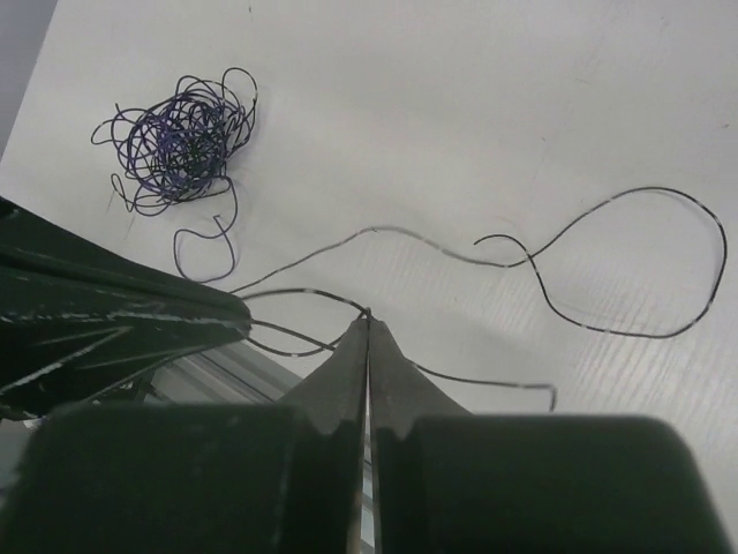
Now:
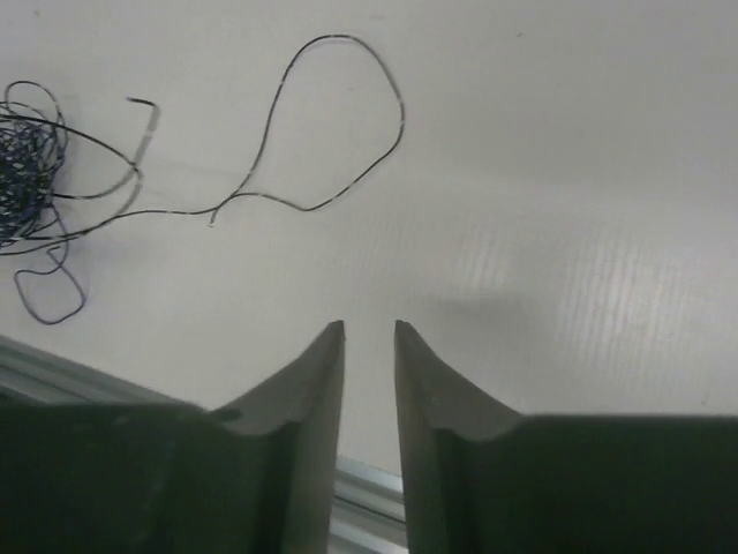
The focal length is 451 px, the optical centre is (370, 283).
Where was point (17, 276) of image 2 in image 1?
[177, 234]
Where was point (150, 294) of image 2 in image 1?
[302, 279]
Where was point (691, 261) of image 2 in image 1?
out of view
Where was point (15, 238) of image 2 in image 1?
[182, 199]
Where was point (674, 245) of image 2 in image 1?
out of view
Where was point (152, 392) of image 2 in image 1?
[281, 367]
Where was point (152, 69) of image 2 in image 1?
[353, 81]
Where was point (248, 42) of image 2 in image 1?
[453, 77]
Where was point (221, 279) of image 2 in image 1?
[376, 282]
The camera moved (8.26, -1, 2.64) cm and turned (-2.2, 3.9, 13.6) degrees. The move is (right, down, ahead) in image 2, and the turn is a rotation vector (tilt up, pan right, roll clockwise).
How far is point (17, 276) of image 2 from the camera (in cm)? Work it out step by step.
In image 1: (177, 234)
Lens distortion: small
With the camera's turn undone = (177, 234) rotated by (2.2, -3.9, -13.6) degrees = (131, 267)
Disparity in x = 131 - 17 = 114 px
Pixels from centre = 131 - 370 = -239 px
Depth = (focal length * move right - pixels from centre * move ahead) / disparity = (451 * 8.26 - (-239) * 2.64) / 114 = (3725.26 - (-630.96)) / 114 = 4356.22 / 114 = 38.2 cm
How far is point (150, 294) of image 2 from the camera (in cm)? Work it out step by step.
In image 1: (302, 279)
Lens distortion: small
With the camera's turn undone = (302, 279) rotated by (2.2, -3.9, -13.6) degrees = (269, 282)
Disparity in x = 269 - 150 = 119 px
Pixels from centre = 269 - 370 = -101 px
Depth = (focal length * move right - pixels from centre * move ahead) / disparity = (451 * 8.26 - (-101) * 2.64) / 119 = (3725.26 - (-266.64)) / 119 = 3991.9 / 119 = 33.5 cm
